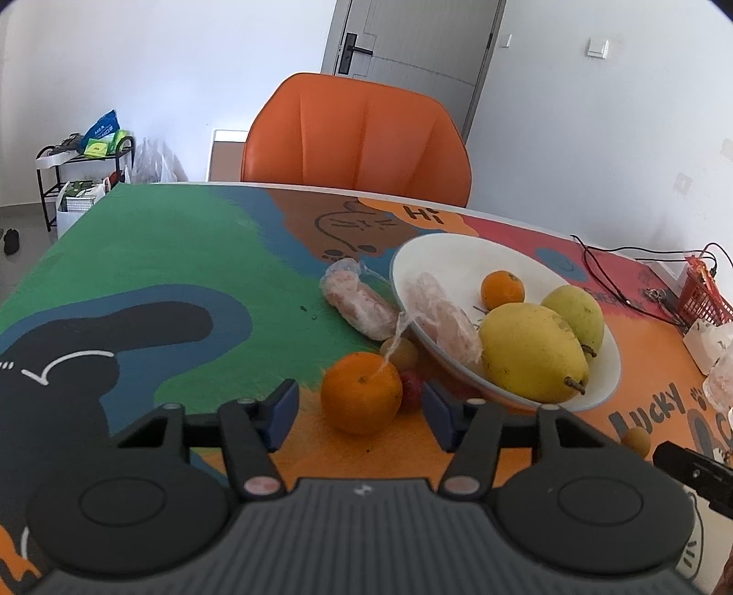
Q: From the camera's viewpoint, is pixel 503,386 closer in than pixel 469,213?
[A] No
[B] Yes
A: B
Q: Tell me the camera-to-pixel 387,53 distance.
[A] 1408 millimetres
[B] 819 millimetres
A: A
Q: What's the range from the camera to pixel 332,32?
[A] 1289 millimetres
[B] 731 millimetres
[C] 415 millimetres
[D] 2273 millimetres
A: A
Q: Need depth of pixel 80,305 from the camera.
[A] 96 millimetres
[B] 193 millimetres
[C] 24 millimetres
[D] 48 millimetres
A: B
